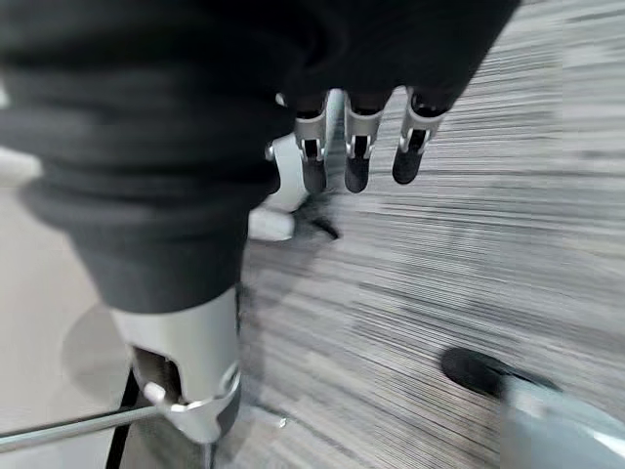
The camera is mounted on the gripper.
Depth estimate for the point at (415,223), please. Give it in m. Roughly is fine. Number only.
0.61
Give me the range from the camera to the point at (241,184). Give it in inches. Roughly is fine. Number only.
3
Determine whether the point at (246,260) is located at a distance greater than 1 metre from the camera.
Nope
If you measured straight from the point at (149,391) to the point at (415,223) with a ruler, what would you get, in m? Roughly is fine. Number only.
0.58
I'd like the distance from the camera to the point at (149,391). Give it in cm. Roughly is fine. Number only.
12
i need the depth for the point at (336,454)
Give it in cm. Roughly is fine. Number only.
62
